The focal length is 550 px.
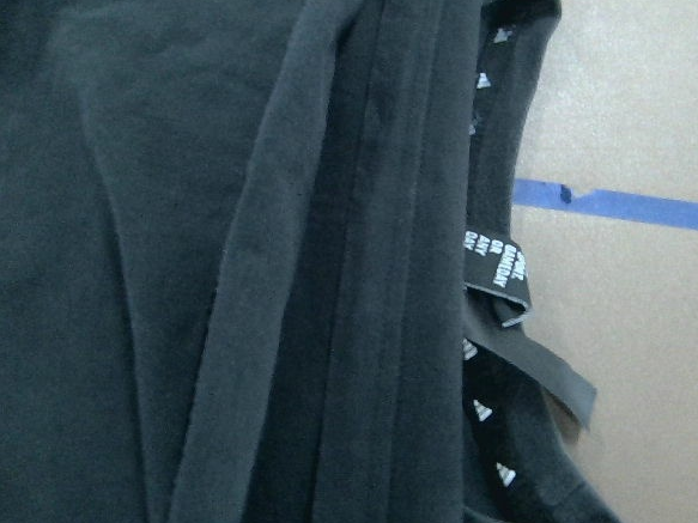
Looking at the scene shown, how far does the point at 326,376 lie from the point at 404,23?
0.123 m

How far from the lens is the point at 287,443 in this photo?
0.514 ft

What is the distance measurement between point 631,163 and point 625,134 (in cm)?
1.1

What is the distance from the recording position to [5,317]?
0.182m

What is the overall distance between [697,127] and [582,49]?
1.98 inches

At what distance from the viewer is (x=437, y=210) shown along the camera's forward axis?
0.172 metres

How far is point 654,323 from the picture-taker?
0.175 metres

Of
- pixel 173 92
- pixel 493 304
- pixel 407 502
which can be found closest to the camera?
pixel 407 502

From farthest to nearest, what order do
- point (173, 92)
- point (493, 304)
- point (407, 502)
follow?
point (173, 92) → point (493, 304) → point (407, 502)

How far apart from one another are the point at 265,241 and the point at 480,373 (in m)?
0.076

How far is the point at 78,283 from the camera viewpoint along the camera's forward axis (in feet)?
0.600

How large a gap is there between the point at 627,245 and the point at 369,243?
0.088 meters

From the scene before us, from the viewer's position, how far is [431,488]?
15.0 centimetres

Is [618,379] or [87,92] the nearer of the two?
[618,379]

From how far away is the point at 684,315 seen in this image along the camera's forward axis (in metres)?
0.176

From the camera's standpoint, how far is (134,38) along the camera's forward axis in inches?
8.10

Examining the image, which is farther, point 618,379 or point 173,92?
point 173,92

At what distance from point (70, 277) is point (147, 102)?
66mm

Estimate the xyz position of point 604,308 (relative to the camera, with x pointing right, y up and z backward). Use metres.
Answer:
(0.083, -0.015, -0.177)

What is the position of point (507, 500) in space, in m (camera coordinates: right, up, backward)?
(0.046, -0.070, -0.160)

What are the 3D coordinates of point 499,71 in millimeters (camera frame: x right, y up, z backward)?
(55, 70, -202)

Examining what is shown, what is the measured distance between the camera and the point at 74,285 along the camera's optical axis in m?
0.183

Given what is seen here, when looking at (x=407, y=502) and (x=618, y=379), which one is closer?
(x=407, y=502)
